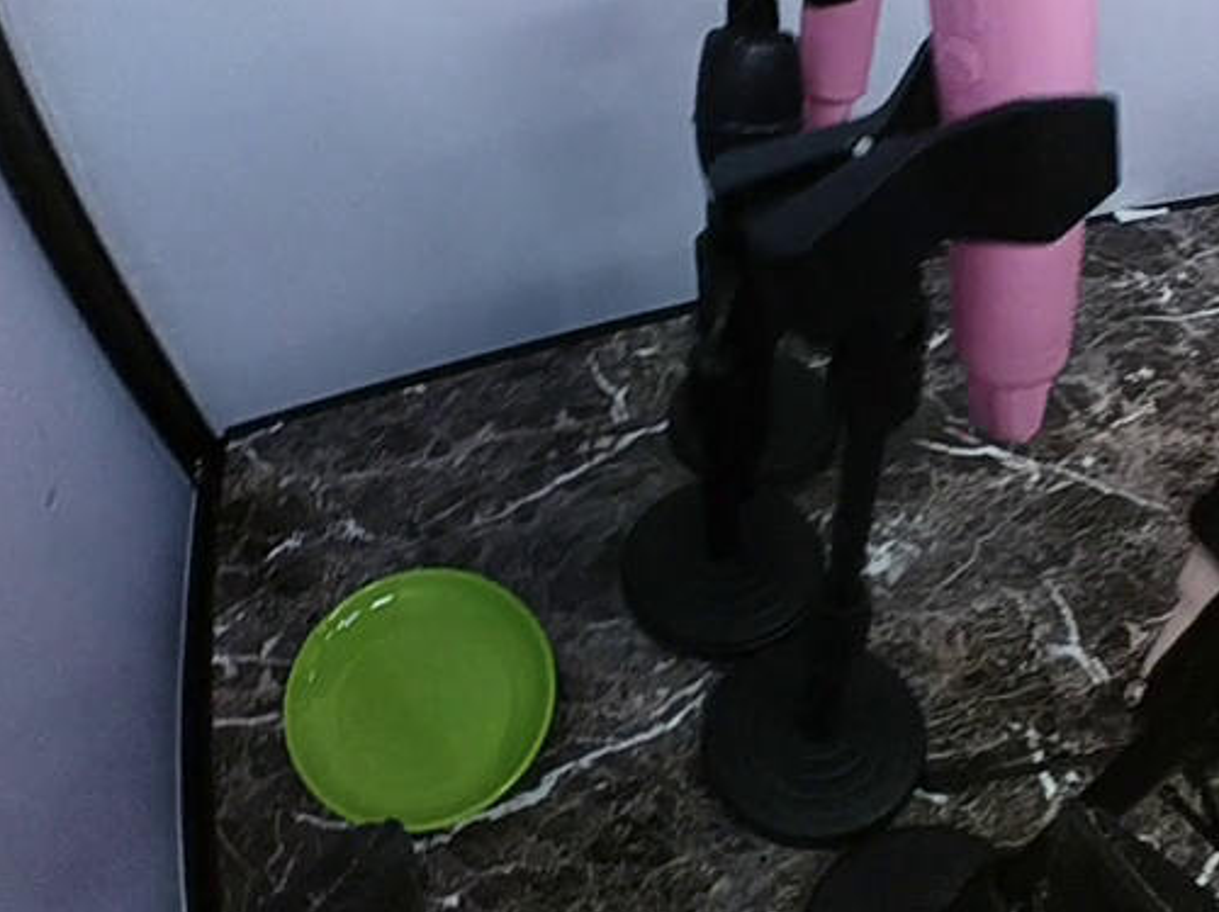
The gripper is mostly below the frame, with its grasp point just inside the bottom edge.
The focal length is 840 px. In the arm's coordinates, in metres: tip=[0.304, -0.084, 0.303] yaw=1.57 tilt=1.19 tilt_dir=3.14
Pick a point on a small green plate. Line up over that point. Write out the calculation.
Small green plate: at (424, 682)
Where the gripper would land: below the picture
Error right in the picture ≈ -0.160 m
Error up in the picture ≈ 0.163 m
Picture right, in the arm's axes = (cos(yaw), sin(yaw)) = (cos(1.57), sin(1.57)) = (0.001, 1.000)
Picture up, in the arm's axes = (-sin(yaw), cos(yaw)) = (-1.000, 0.001)
Move = error right * picture right + error up * picture up = -0.160 * (0.001, 1.000) + 0.163 * (-1.000, 0.001) = (-0.163, -0.160) m
Goal = tip + move = (0.304, -0.084) + (-0.163, -0.160) = (0.141, -0.244) m
Length of the move = sqrt((-0.163)^2 + (-0.160)^2) = 0.228 m
Already lined up (within 0.02 m)? 0.228 >= 0.02, so no
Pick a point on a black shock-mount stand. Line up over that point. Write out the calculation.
Black shock-mount stand: at (840, 212)
Where the gripper would land: below the picture
Error right in the picture ≈ 0.021 m
Error up in the picture ≈ 0.104 m
Picture right, in the arm's axes = (cos(yaw), sin(yaw)) = (cos(1.57), sin(1.57)) = (0.001, 1.000)
Picture up, in the arm's axes = (-sin(yaw), cos(yaw)) = (-1.000, 0.001)
Move = error right * picture right + error up * picture up = 0.021 * (0.001, 1.000) + 0.104 * (-1.000, 0.001) = (-0.104, 0.021) m
Goal = tip + move = (0.304, -0.084) + (-0.104, 0.021) = (0.200, -0.063) m
Length of the move = sqrt((-0.104)^2 + 0.021^2) = 0.106 m
Already lined up (within 0.02 m)? 0.106 >= 0.02, so no
